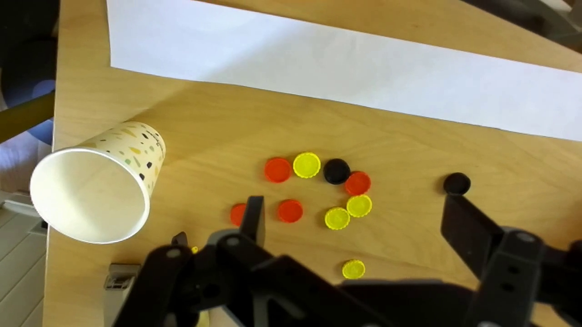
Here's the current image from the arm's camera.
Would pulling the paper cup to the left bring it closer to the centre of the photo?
No
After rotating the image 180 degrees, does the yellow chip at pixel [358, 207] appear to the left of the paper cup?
Yes
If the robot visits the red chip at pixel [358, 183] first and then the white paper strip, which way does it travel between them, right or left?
Left
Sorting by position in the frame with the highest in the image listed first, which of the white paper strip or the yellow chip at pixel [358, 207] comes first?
The white paper strip
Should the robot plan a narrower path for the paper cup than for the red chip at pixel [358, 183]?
No
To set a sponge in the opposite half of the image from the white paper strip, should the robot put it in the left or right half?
Right
